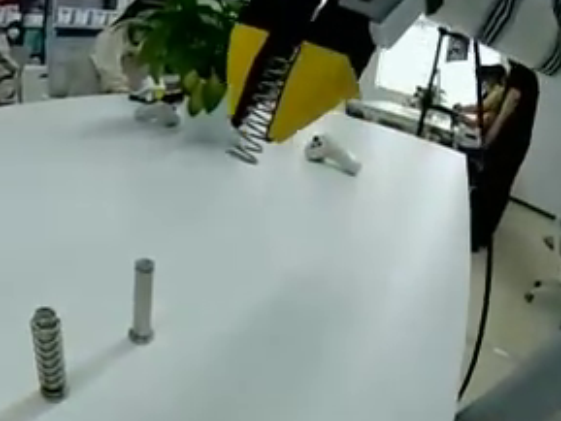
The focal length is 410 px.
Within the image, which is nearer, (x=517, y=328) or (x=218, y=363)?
(x=218, y=363)

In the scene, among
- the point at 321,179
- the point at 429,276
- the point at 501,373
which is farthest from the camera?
the point at 501,373

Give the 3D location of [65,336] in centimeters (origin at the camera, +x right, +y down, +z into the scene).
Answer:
(-14.0, 8.2, 23.3)

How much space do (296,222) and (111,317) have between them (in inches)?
11.10

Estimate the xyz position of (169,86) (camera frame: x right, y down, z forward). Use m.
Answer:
(-0.320, -0.382, 1.172)

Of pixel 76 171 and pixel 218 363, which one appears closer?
pixel 218 363

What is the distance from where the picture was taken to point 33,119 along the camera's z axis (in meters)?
0.832

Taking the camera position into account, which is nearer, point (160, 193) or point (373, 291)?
point (373, 291)

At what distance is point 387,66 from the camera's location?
17.377ft

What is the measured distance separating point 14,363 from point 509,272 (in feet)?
10.647

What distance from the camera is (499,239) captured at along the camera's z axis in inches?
135.84

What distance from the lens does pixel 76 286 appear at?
0.288 meters

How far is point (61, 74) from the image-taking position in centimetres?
173.8

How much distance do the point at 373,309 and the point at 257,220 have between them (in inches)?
7.37

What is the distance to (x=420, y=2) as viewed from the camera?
0.536ft

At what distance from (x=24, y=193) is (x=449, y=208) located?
2.325 ft

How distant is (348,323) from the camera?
0.327 m

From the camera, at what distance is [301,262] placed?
40.9 centimetres

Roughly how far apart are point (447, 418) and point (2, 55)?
2.603 meters

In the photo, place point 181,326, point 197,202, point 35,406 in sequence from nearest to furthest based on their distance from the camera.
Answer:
point 35,406
point 181,326
point 197,202

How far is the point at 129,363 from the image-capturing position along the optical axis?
0.228 metres

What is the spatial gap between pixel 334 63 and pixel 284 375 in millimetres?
191

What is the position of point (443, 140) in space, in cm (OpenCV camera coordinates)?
(130.5, -56.5, 304.7)
